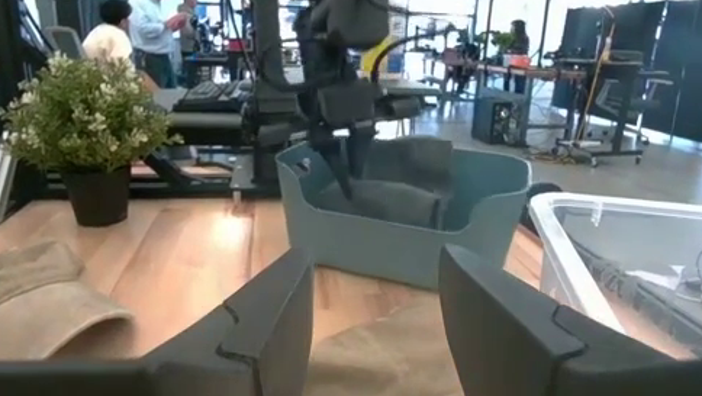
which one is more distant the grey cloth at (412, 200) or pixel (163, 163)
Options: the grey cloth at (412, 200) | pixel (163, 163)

pixel (163, 163)

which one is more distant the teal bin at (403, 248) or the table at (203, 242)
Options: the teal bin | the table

the table

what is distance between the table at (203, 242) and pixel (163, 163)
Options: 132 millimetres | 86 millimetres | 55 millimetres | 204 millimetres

204 millimetres

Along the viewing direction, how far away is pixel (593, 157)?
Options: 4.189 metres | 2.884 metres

4.189 metres

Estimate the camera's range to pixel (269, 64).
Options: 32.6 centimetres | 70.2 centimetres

70.2 centimetres

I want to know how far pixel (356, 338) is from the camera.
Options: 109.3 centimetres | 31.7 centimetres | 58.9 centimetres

31.7 centimetres

